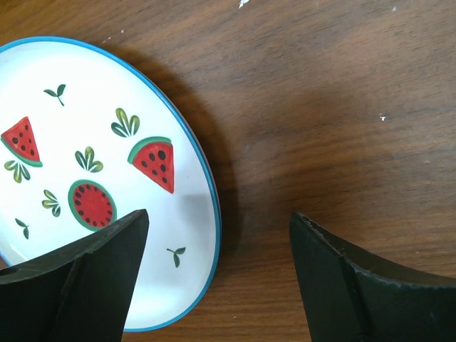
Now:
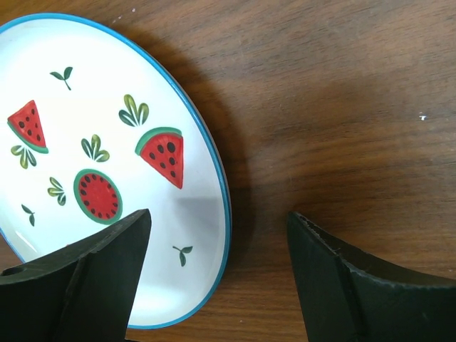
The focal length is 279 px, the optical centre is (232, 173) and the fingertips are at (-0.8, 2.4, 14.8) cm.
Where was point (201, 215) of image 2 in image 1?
[193, 216]
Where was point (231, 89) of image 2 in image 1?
[214, 99]
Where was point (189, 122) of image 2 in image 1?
[178, 130]
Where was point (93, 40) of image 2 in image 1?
[85, 60]
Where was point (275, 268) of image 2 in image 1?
[264, 263]
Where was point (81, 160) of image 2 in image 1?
[75, 172]
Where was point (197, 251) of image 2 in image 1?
[190, 252]
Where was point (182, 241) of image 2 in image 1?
[175, 243]
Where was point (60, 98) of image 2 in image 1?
[54, 114]
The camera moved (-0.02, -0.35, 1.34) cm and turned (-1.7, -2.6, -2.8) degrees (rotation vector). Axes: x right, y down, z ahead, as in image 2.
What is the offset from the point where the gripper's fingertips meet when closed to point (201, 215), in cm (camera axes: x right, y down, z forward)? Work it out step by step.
In image 1: (193, 216)
Lens distortion: small
With the camera's turn undone = (193, 216) rotated by (1.7, 2.6, 2.8) degrees = (204, 206)
Shift in y = 206 - 215 = -9 px, too small to triangulate
Depth by eye ~ 15.9 cm
Right of the camera = (x - centre x) * depth / focal length = (201 - 232) * 15.9 / 279 = -1.8 cm
Down from the camera = (y - centre y) * depth / focal length = (215 - 173) * 15.9 / 279 = 2.4 cm
From the fingertips = (right, down, depth) - fingertips = (-1.8, 2.4, 15.9) - (-0.8, 2.4, 14.8) = (-1.0, 0.0, 1.1) cm
Would the fingertips close on that exact spot? maybe
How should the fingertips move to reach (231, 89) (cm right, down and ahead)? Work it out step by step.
In image 1: (214, 99)
Lens distortion: small
With the camera's turn undone = (214, 99) rotated by (1.7, 2.6, 2.8) degrees = (230, 90)
Shift in x = 230 - 231 = -1 px, too small to triangulate
Depth by eye ~ 14.1 cm
Right of the camera = (x - centre x) * depth / focal length = (231 - 232) * 14.1 / 279 = -0.1 cm
Down from the camera = (y - centre y) * depth / focal length = (89 - 173) * 14.1 / 279 = -4.2 cm
From the fingertips = (right, down, depth) - fingertips = (-0.1, -4.2, 14.1) - (-0.8, 2.4, 14.8) = (0.7, -6.6, -0.7) cm
Would the fingertips close on that exact spot? no
